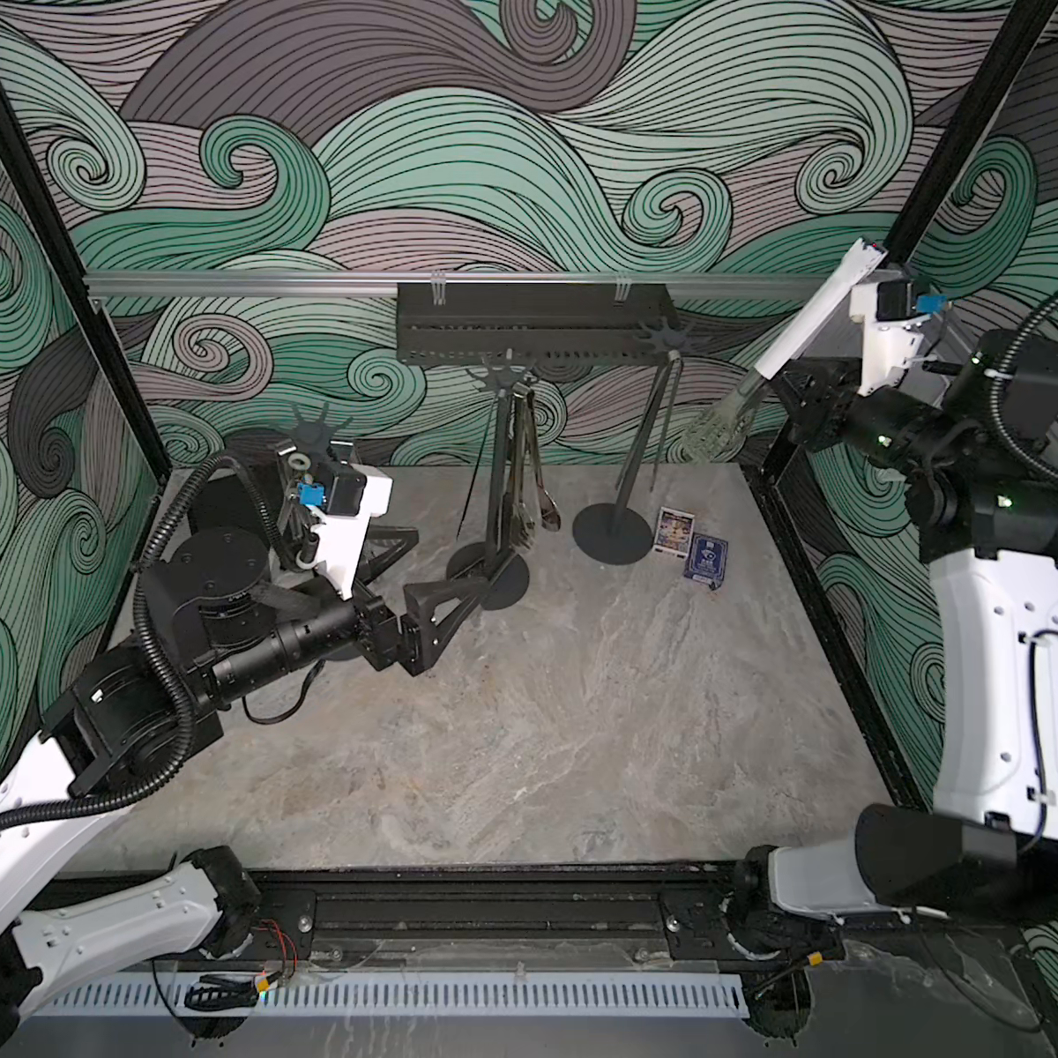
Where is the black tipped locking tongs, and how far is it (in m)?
(523, 404), 0.750 m
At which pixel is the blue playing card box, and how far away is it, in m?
(705, 561), 1.077 m
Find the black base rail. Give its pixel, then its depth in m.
(704, 907), 0.759 m
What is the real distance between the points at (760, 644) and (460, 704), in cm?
48.0
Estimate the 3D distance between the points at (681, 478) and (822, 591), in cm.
31.0
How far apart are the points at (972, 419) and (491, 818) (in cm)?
66.9
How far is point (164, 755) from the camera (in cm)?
38.8
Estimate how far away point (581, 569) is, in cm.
109.2
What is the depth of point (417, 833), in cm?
82.1
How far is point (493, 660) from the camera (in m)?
0.981
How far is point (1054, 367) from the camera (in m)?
0.431
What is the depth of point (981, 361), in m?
0.456
